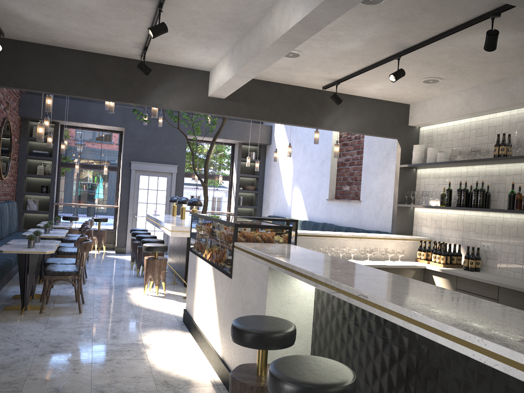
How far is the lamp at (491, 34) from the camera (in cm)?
331.9
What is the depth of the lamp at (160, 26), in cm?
357.2
